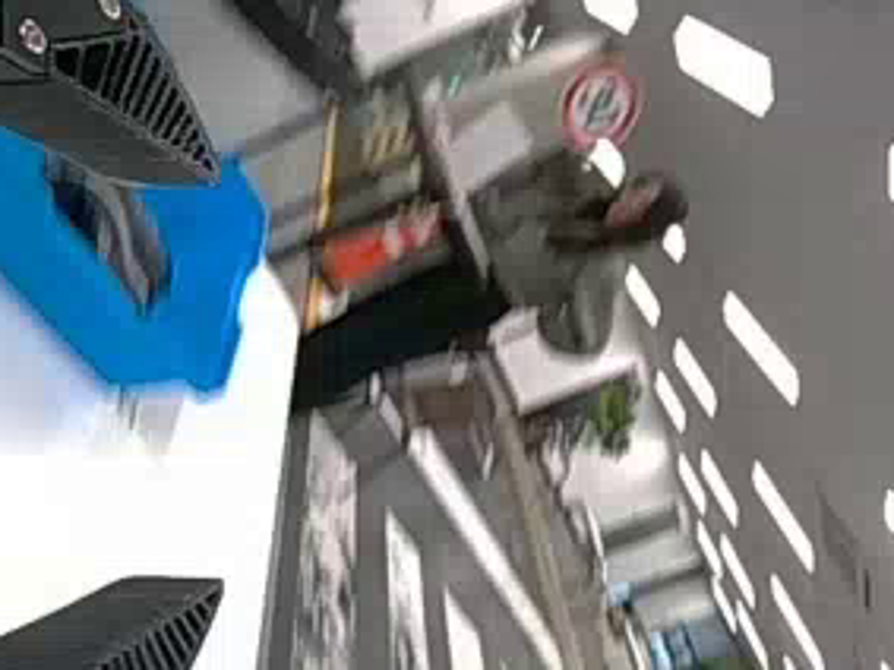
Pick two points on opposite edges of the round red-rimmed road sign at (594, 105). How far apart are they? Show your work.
Actual size ≈ 39.6 cm
Edges: (563, 105), (639, 105)
Size in the image = 639 − 563 = 76 px
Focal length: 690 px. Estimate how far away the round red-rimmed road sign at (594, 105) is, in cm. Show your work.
Distance = focal length × actual size ÷ size in the image = 690 × 39.6 ÷ 76 = 359.5 cm
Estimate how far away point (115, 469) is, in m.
0.456
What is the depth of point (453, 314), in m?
2.073
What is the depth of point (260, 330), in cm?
79.1
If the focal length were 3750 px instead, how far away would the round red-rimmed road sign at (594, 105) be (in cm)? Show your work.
Distance = focal length × actual size ÷ size in the image = 3750 × 39.6 ÷ 76 = 1953.9 cm
